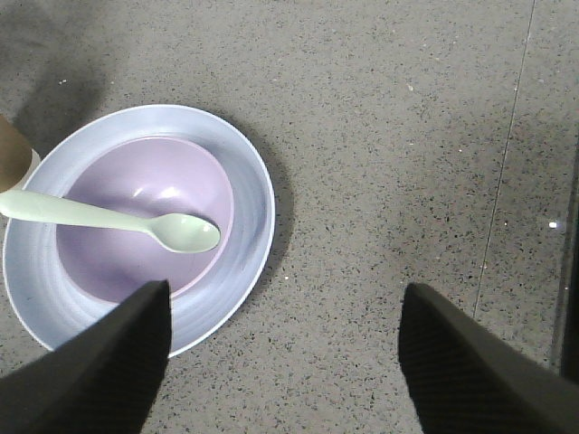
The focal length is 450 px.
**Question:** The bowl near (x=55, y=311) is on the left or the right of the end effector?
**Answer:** left

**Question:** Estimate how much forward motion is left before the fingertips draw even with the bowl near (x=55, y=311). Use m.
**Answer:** 0.197 m

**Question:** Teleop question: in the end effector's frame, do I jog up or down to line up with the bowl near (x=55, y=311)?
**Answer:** down

